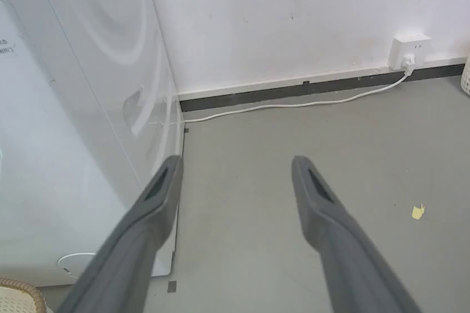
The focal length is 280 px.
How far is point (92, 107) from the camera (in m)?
0.281
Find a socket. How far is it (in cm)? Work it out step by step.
Pixel: (408, 43)
Endpoints: (390, 51), (428, 51)
Apparent span = 428 - 390 = 38 px
Physical span ~ 10.5 cm
Distance from the camera = focal length * physical span / apparent span = 280 * 10.5 / 38 = 77.4 cm
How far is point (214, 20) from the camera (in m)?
0.719
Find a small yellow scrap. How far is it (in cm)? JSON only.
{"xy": [418, 210], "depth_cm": 55.9}
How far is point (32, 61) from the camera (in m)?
0.209
